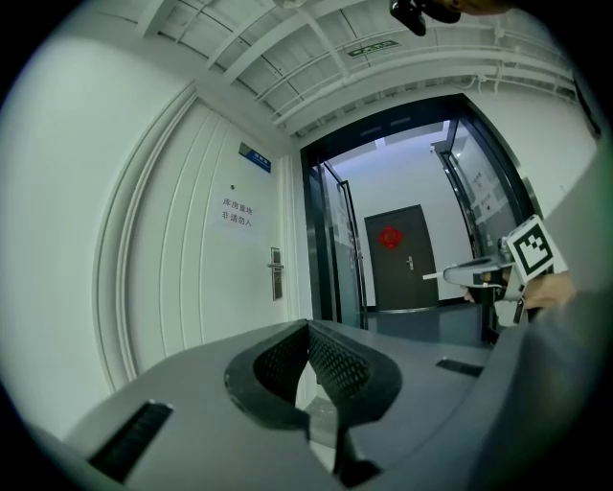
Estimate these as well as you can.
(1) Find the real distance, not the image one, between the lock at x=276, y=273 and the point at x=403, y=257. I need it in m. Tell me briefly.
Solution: About 3.3 metres, straight-line.
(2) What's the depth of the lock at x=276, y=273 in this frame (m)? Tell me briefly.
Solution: 0.9 metres or so.
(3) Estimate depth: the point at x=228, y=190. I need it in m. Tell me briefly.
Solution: Maybe 0.7 metres.
